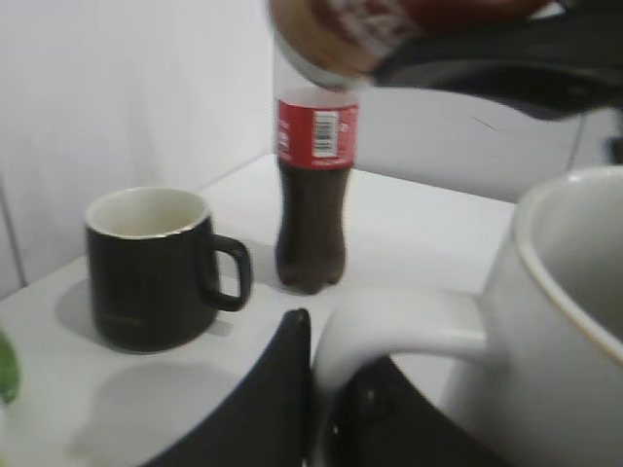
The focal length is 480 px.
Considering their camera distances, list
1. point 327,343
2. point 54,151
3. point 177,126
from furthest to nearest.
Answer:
point 177,126 > point 54,151 > point 327,343

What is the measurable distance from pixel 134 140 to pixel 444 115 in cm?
37.5

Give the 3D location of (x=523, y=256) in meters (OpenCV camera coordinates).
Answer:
(0.034, 0.006, 0.077)

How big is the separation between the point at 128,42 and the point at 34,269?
213mm

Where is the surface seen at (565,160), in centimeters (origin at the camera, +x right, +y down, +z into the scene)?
(30.1, -6.7, 57.5)

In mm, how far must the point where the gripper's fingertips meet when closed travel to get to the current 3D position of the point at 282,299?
275

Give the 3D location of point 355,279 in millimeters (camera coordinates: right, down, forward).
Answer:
(39, 56, 425)

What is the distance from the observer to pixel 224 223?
0.51m

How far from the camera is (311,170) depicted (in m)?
0.35

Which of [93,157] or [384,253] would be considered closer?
[93,157]

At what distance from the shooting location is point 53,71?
370 mm

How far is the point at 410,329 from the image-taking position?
80 millimetres

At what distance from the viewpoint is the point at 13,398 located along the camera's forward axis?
0.28 meters

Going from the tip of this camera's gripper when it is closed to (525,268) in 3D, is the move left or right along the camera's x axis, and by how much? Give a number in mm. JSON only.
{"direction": "right", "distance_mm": 31}

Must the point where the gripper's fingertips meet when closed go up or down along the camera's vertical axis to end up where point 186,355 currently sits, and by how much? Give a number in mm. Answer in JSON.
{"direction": "down", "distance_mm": 63}

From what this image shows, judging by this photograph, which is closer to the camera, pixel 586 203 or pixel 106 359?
pixel 586 203

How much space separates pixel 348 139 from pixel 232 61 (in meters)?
0.29

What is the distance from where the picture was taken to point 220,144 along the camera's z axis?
23.44 inches

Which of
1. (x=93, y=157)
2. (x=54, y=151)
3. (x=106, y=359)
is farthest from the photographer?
(x=93, y=157)

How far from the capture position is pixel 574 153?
568mm

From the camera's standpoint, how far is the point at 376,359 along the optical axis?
0.268 ft

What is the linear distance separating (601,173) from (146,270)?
0.26 m

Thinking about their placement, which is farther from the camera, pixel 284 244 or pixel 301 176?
pixel 284 244

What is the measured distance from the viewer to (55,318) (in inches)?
13.98

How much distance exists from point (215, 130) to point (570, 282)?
0.52 meters

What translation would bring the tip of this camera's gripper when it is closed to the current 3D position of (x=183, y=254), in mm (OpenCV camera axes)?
(-86, -7, 192)

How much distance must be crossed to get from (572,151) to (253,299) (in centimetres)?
42.2
